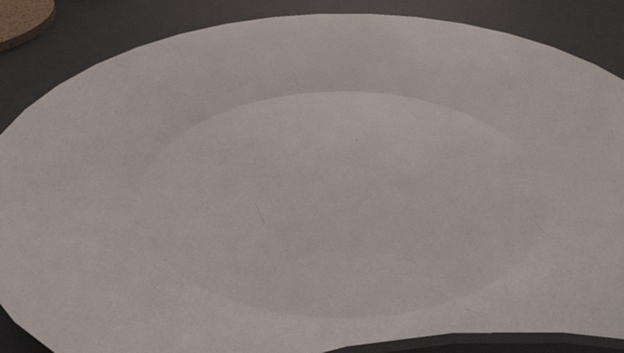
[request] Depth estimate for the plate at (316, 191), please. Use centimetres.
[reply] 30.4 centimeters.
[request] Camera distance of the spot at (0, 124), in centimetres?
[reply] 35.2 centimeters.
[request] what's the gap in depth from the spot at (72, 314) to the spot at (176, 56)
Use centimetres.
[reply] 12.7 centimeters.
[request] Along the viewing direction, how far away is the spot at (359, 220), in centimetres?
[reply] 29.0 centimeters.
[request] Which of the two, the spot at (241, 174) or the spot at (106, 304), is further from the camera?
[reply] The spot at (241, 174).
[request] Along the viewing direction, how far away is the spot at (26, 313), in centimetres?
[reply] 23.9 centimeters.
[request] I'd like to know the distance between the spot at (72, 314) and the plate at (316, 191). Use centimetres.
[reply] 9.3 centimeters.
